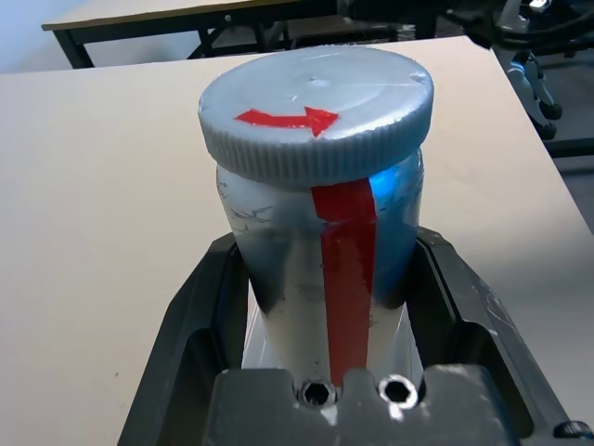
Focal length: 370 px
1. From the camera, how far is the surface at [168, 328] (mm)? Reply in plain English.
The surface at [168, 328] is at a depth of 89 millimetres.
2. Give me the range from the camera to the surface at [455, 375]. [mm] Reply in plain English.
The surface at [455, 375] sits 68 millimetres from the camera.
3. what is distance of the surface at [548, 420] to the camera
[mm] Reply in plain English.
The surface at [548, 420] appears at a camera distance of 65 millimetres.
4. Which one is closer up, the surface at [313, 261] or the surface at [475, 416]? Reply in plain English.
For the surface at [313, 261] versus the surface at [475, 416], closer to the camera is the surface at [475, 416].
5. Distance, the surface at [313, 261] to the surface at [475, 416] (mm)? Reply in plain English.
The straight-line distance between the surface at [313, 261] and the surface at [475, 416] is 49 millimetres.
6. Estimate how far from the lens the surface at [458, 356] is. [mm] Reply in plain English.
The surface at [458, 356] lies at roughly 90 millimetres from the camera.
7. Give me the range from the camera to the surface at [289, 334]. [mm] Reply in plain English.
The surface at [289, 334] is at a depth of 123 millimetres.
